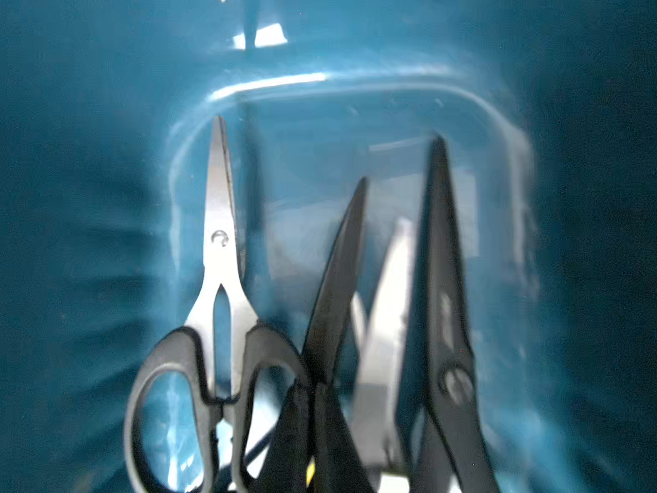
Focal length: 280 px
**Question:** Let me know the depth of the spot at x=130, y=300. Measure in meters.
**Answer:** 0.096 meters

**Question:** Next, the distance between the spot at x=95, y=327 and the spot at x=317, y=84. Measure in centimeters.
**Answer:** 10.4 centimeters

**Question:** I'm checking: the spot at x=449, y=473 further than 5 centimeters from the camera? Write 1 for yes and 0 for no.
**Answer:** 1

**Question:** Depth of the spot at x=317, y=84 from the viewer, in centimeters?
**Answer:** 9.5 centimeters

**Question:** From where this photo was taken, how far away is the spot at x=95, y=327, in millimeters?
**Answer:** 86 millimeters

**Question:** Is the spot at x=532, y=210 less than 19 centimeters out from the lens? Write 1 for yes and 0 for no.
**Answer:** 1

